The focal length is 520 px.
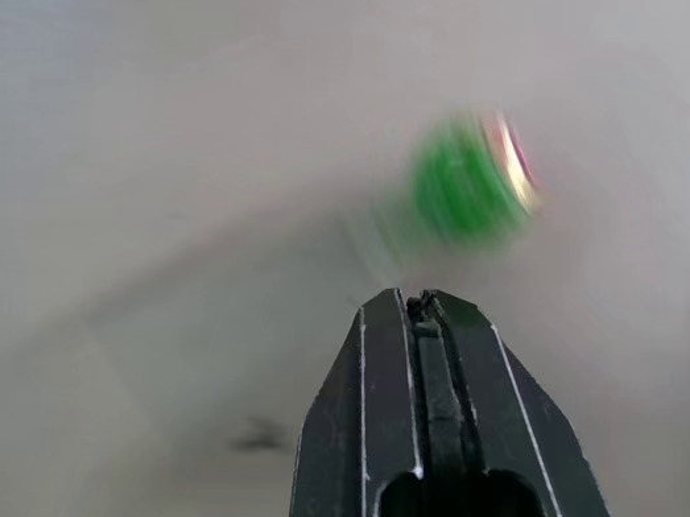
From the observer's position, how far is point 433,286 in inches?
4.43

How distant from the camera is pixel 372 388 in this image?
6.4 centimetres

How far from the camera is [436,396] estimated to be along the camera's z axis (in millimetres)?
63

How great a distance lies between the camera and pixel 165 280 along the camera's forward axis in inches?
4.55

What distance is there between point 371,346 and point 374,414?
13 mm

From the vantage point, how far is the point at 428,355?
70 mm

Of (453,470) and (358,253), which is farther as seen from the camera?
(358,253)

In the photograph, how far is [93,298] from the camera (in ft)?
0.371

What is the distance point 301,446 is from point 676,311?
0.303 ft

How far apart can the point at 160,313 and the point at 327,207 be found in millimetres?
45

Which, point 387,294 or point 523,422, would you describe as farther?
point 387,294

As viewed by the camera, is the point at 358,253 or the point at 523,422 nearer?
the point at 523,422

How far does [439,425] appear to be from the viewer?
6.0 centimetres

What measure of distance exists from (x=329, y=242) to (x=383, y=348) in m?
0.053

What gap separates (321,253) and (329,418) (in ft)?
0.193

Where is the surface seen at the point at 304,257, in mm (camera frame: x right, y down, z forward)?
(-9, 0, 118)

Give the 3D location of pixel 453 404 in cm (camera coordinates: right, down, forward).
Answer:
(1.3, 1.8, 6.2)

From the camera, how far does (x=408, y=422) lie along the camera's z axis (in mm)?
59

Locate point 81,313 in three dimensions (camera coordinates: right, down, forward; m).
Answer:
(-0.056, 0.012, 0.111)

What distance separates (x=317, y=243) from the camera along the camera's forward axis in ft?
0.394

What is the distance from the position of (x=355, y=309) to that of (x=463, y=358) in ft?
0.149
